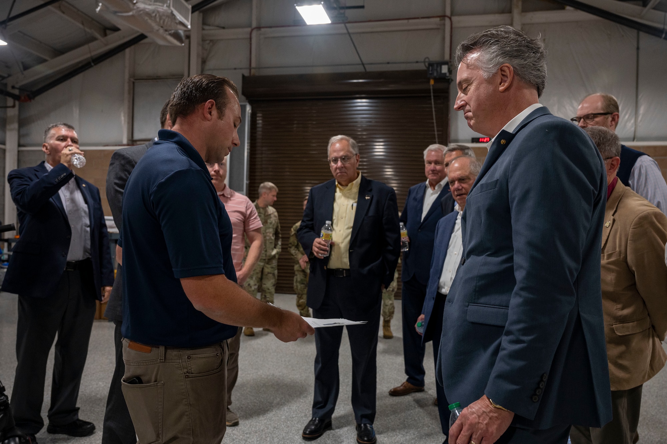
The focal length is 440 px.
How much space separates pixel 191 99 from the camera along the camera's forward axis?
4.32 feet

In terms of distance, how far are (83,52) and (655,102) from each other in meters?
9.91

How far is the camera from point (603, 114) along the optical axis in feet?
7.98

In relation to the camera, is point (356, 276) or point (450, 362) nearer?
point (450, 362)

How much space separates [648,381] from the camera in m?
3.57

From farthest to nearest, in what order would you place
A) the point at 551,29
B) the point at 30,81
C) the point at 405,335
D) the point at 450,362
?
the point at 30,81
the point at 551,29
the point at 405,335
the point at 450,362

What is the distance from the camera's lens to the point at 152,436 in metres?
1.23

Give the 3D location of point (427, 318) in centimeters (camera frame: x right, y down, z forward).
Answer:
(49, 51, 232)

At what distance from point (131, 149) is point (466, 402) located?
176cm

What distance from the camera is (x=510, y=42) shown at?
1095 mm

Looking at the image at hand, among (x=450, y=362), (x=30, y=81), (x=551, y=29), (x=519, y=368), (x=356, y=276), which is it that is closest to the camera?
(x=519, y=368)

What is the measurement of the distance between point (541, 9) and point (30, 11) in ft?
26.3

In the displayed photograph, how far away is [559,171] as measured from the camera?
0.92 metres

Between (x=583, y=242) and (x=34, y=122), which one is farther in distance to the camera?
(x=34, y=122)

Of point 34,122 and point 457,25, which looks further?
point 34,122

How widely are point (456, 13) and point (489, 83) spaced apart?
709cm

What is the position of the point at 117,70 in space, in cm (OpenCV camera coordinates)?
(-414, -289, 839)

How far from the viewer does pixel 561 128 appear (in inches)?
37.3

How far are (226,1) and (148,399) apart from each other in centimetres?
822

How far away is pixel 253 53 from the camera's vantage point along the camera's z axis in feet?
25.5

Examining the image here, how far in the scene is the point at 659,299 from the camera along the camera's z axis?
63.7 inches

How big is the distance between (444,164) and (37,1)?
7.06 meters

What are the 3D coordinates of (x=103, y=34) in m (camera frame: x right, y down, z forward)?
(-4.39, -3.57, 8.35)
